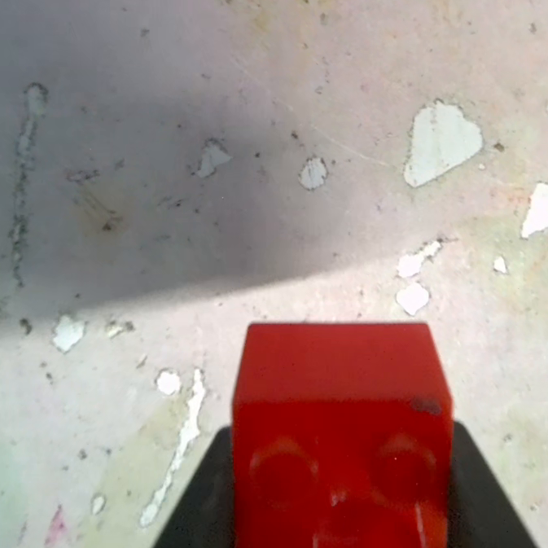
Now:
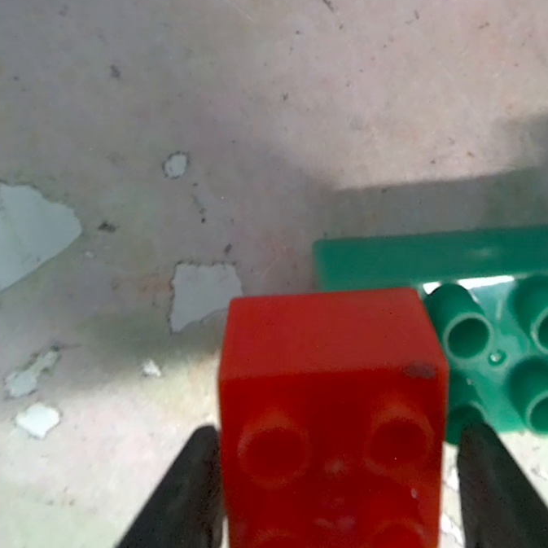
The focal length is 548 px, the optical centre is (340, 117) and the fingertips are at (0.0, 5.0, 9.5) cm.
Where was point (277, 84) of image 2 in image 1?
out of view
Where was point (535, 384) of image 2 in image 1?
out of view
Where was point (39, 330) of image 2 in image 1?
[433, 223]
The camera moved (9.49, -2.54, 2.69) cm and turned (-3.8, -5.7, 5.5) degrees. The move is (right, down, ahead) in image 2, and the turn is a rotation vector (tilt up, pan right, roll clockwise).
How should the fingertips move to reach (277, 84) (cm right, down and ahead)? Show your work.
Same point in image 1: out of view, so can't triangulate
Depth by eye ≈ 10.0 cm
Right of the camera = (x - centre x) · depth / focal length = (277 - 340) · 10.0 / 548 = -1.1 cm
Down from the camera = (y - centre y) · depth / focal length = (84 - 117) · 10.0 / 548 = -0.6 cm
From the fingertips = (right, down, depth) - fingertips = (-1.1, -0.6, 10.0) - (0.0, 5.0, 9.5) = (-1.1, -5.6, 0.5) cm
Is that point where the fingertips would close? no
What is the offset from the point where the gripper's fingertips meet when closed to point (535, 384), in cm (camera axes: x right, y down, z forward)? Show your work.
Same point in image 1: out of view, so can't triangulate
Depth by eye ≈ 9.5 cm
Right of the camera ≈ 3.4 cm
Down from the camera ≈ 4.3 cm
From the fingertips = (right, down, depth) - fingertips = (3.4, 4.3, 9.5) - (0.0, 5.0, 9.5) = (3.4, -0.7, 0.0) cm
Is that point where the fingertips would close? maybe
